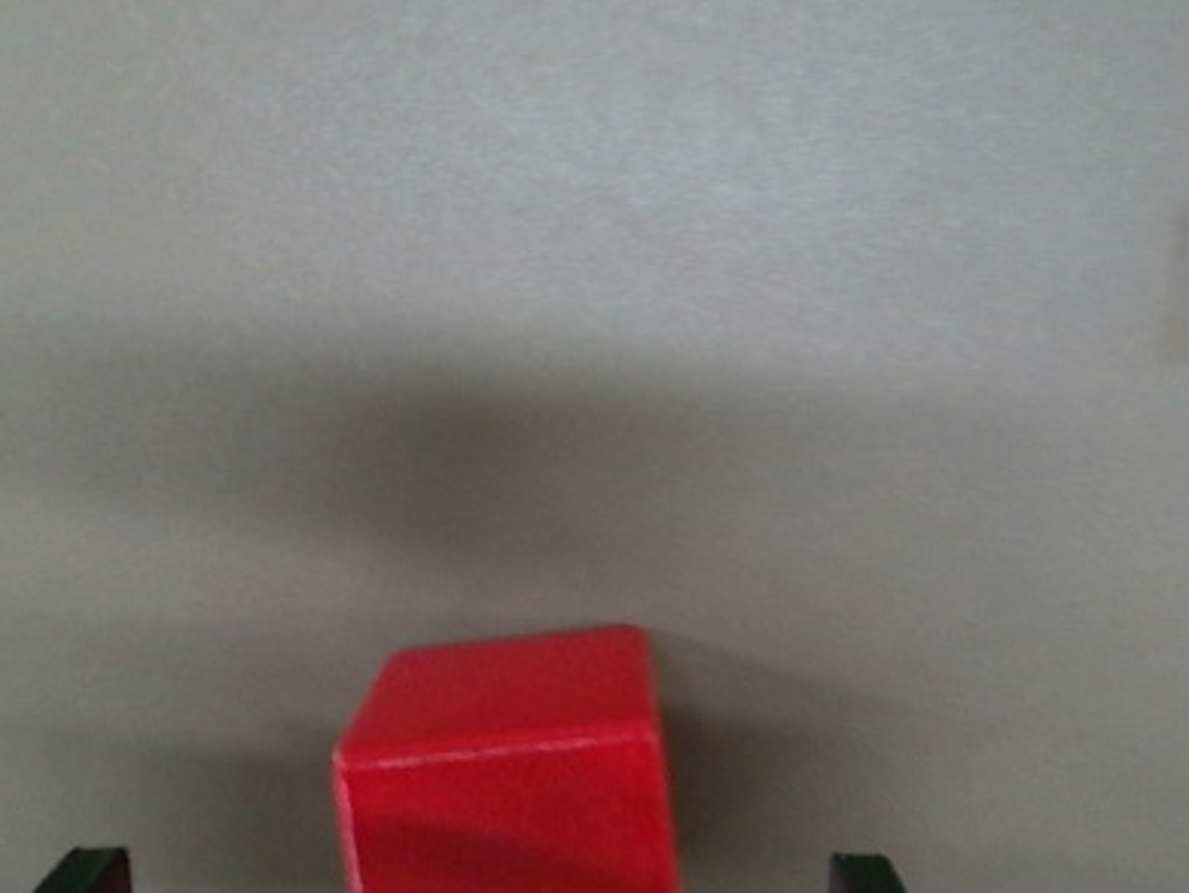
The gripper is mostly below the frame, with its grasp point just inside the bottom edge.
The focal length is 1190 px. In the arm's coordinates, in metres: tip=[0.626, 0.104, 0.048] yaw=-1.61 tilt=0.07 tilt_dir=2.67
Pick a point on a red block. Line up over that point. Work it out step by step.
Red block: pixel (498, 769)
Spot straight below the gripper: (488, 855)
Offset right in the image: about 0.002 m
Offset up in the image: about 0.013 m
Image right, in the arm's axes = (cos(yaw), sin(yaw)) = (cos(-1.61), sin(-1.61)) = (-0.039, -0.999)
Image up, in the arm's axes = (-sin(yaw), cos(yaw)) = (0.999, -0.039)
Move = offset right * image right + offset up * image up = 0.002 * (-0.039, -0.999) + 0.013 * (0.999, -0.039) = (0.013, -0.003) m
New position = tip + move = (0.626, 0.104) + (0.013, -0.003) = (0.639, 0.101) m
Length of the move = sqrt(0.013^2 + (-0.003)^2) = 0.013 m
Lined up before moving (within 0.02 m)? 0.013 < 0.02, so yes
